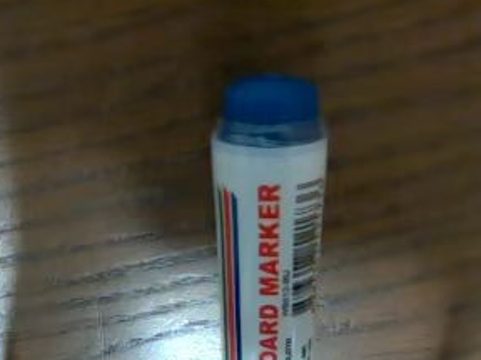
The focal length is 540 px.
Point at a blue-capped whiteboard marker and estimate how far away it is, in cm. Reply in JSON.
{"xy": [271, 145], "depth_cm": 6.9}
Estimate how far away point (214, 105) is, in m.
0.08
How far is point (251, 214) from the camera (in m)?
0.07
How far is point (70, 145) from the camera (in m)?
0.09
